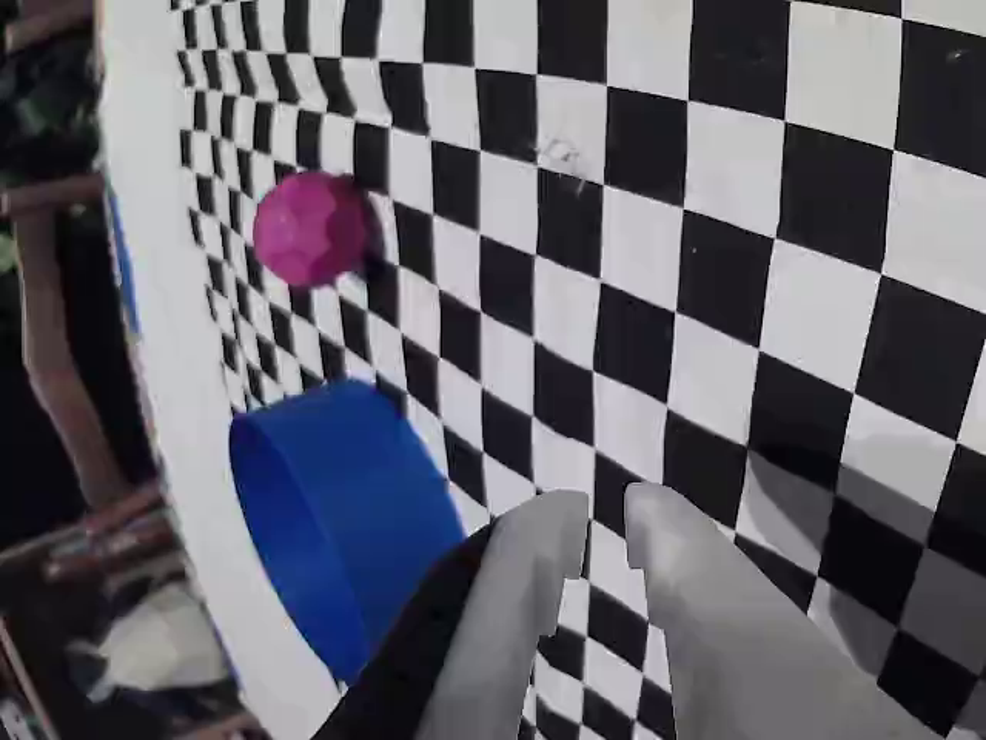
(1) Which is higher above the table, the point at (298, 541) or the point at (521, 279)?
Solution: the point at (298, 541)
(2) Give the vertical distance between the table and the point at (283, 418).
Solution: 3.2 cm
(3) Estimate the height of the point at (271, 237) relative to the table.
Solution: 3.0 cm
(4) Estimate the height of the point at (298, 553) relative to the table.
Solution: 2.3 cm
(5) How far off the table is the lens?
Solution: 11.3 cm
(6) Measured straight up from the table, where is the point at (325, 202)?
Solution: 1.6 cm
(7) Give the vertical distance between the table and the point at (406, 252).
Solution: 0.0 cm
